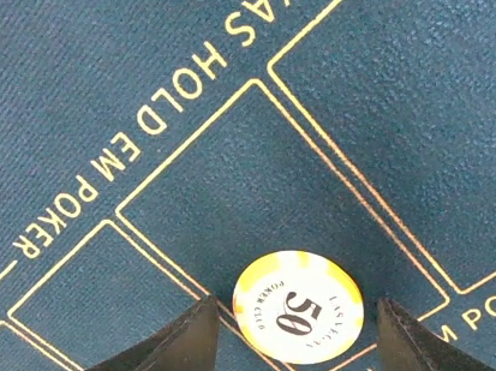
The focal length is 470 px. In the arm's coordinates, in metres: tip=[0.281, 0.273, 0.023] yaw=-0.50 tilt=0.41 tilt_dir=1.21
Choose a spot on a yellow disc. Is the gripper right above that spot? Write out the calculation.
Yellow disc: pixel (299, 310)
Where the gripper would land: (296, 309)
Offset right in the image: about 0.001 m
Offset up in the image: about 0.002 m
Image right, in the arm's axes = (cos(yaw), sin(yaw)) = (cos(-0.50), sin(-0.50)) = (0.878, -0.479)
Image up, in the arm's axes = (-sin(yaw), cos(yaw)) = (0.479, 0.878)
Move = offset right * image right + offset up * image up = 0.001 * (0.878, -0.479) + 0.002 * (0.479, 0.878) = (0.002, 0.001) m
New position = tip + move = (0.281, 0.273) + (0.002, 0.001) = (0.283, 0.274) m
Distance to move = sqrt(0.002^2 + 0.001^2) = 0.002 m
Lined up (within 0.02 m)? 0.002 < 0.02, so yes
